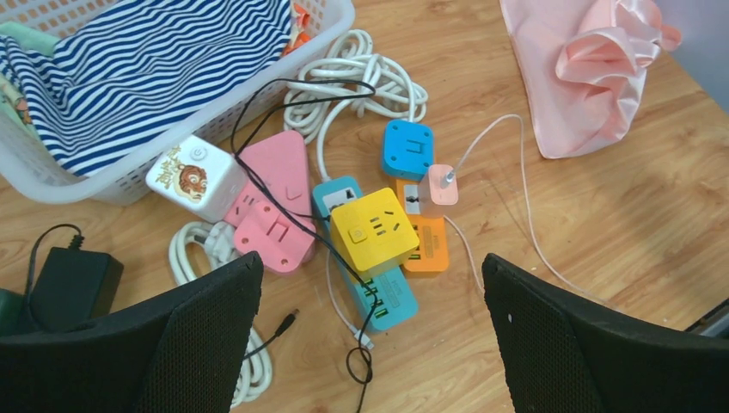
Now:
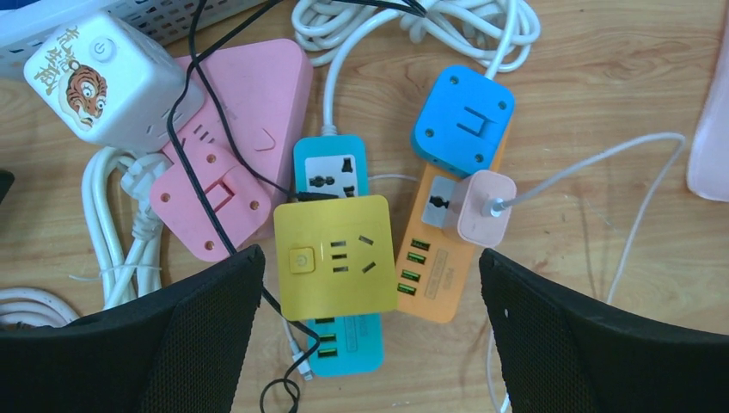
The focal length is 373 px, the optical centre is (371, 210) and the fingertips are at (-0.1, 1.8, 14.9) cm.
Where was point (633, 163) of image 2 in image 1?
[508, 152]
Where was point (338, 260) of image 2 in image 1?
[378, 228]
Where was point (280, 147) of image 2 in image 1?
[305, 193]
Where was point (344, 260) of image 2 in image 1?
[381, 227]
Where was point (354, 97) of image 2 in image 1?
[332, 160]
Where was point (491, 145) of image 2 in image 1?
[429, 156]
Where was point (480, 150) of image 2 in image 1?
[425, 160]
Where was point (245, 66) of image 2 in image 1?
[266, 152]
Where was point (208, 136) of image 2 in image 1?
[254, 200]
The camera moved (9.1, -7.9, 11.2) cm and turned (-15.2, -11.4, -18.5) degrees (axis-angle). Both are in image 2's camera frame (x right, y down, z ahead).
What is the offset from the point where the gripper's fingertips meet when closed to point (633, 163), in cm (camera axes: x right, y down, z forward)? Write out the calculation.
In image 1: (508, 152)
Lens distortion: small
Corrected for the turn = (508, 152) rotated by (15.2, 11.4, 18.5) degrees = (644, 103)
Disparity in y = 103 − 163 = -60 px
Pixels from centre = 103 − 210 = -107 px
Depth = (focal length × move down − pixels from centre × move ahead) ÷ disparity = (373 × (-7.9) − (-107) × 11.2) ÷ (-60) = (-2946.7 − (-1198.4)) ÷ (-60) = -1748.3 ÷ (-60) = 29.1 cm
Right of the camera ≈ 20.7 cm
Down from the camera ≈ -3.7 cm
From the fingertips = (right, down, depth) − fingertips = (20.7, -3.7, 29.1) − (-0.1, 1.8, 14.9) = (20.8, -5.5, 14.2) cm
Would the fingertips close on that exact spot? no
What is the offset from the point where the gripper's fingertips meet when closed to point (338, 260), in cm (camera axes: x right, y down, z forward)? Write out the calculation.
In image 1: (378, 228)
Lens distortion: small
Corrected for the turn = (378, 228) rotated by (15.2, 11.4, 18.5) degrees = (464, 142)
Disparity in x = 464 − 338 = 126 px
Pixels from centre = 464 − 371 = 93 px
Depth = (focal length × move right − pixels from centre × move ahead) ÷ disparity = (373 × 9.1 − 93 × 11.2) ÷ 126 = (3394.3 − 1041.6) ÷ 126 = 2352.7 ÷ 126 = 18.7 cm
Right of the camera = (x − centre x) × depth ÷ focal length = (338 − 371) × 18.7 ÷ 373 = -1.7 cm
Down from the camera = (y − centre y) × depth ÷ focal length = (260 − 210) × 18.7 ÷ 373 = 2.5 cm
From the fingertips = (right, down, depth) − fingertips = (-1.7, 2.5, 18.7) − (-0.1, 1.8, 14.9) = (-1.6, 0.7, 3.8) cm
Would the fingertips close on that exact spot? no
